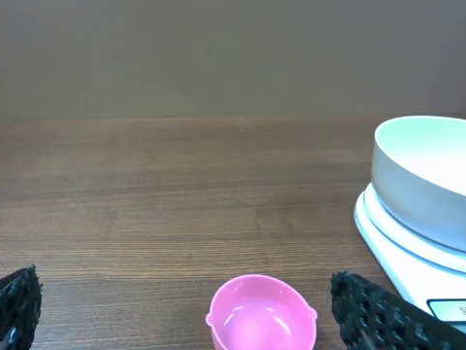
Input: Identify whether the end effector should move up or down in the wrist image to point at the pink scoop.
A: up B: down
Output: B
